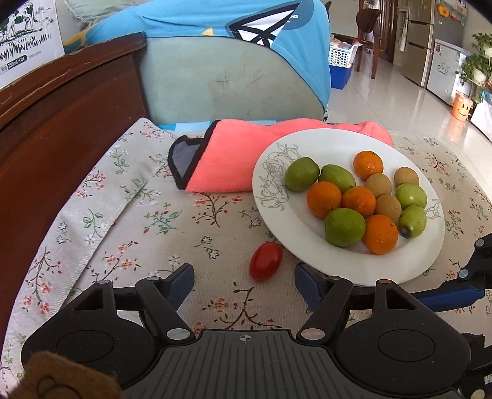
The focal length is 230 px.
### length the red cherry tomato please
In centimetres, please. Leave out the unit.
3.2

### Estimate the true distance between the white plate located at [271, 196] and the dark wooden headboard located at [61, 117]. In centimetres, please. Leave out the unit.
23.4

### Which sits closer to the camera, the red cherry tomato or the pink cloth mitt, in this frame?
red cherry tomato

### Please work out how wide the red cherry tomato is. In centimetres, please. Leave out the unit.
2.1

